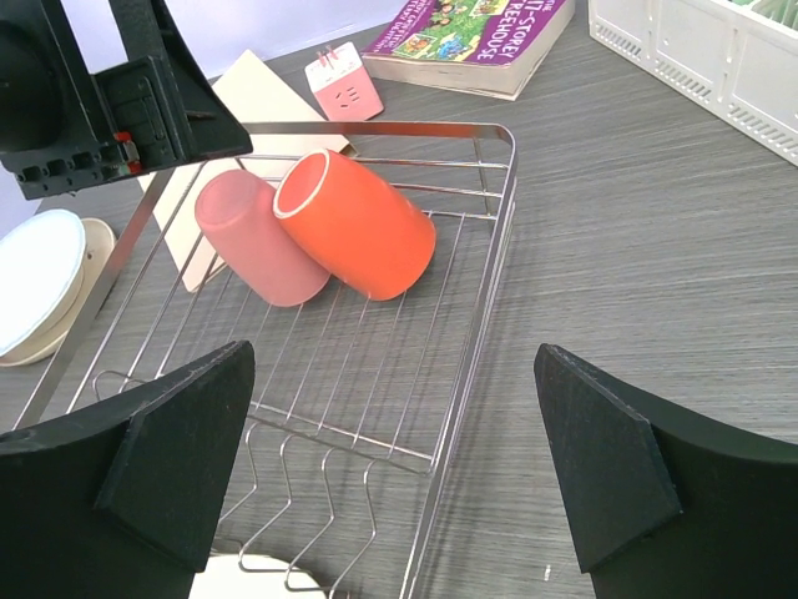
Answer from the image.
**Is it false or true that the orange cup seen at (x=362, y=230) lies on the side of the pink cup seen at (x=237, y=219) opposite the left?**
true

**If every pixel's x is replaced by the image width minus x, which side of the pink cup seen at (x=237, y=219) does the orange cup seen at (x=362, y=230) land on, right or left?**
left

